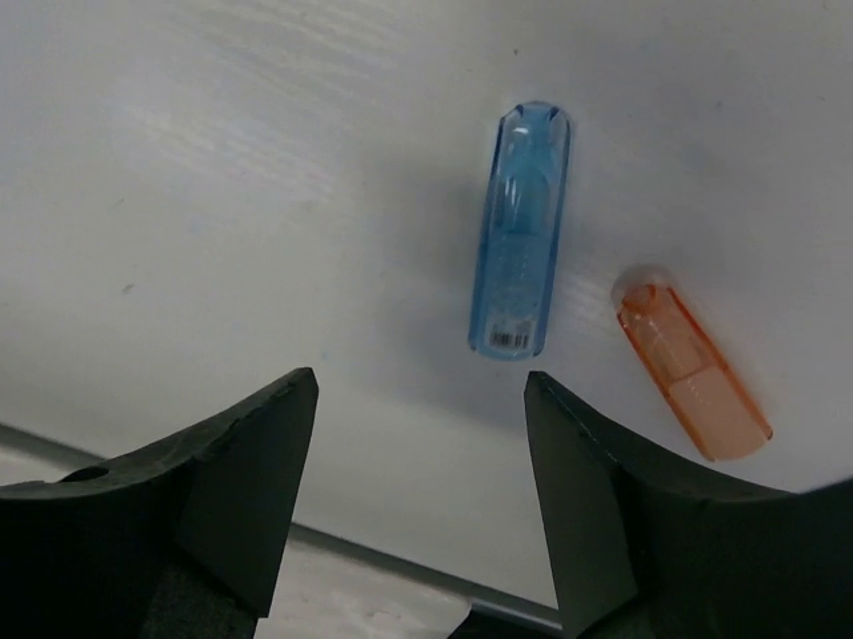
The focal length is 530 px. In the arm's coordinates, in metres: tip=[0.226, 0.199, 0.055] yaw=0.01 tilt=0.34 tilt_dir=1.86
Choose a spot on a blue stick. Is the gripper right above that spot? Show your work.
Blue stick: pixel (521, 248)
Spot straight below the gripper: (435, 303)
Gap right in the picture ≈ 0.028 m
Gap up in the picture ≈ 0.029 m
Picture right, in the arm's axes = (cos(yaw), sin(yaw)) = (cos(0.01), sin(0.01)) = (1.000, 0.010)
Picture up, in the arm's axes = (-sin(yaw), cos(yaw)) = (-0.010, 1.000)
Move = gap right × picture right + gap up × picture up = 0.028 × (1.000, 0.010) + 0.029 × (-0.010, 1.000) = (0.028, 0.029) m
New position = tip + move = (0.226, 0.199) + (0.028, 0.029) = (0.254, 0.228) m
Distance to move = √(0.028² + 0.029²) = 0.040 m
Lined up (within 0.02 m)? 0.040 ≥ 0.02, so no
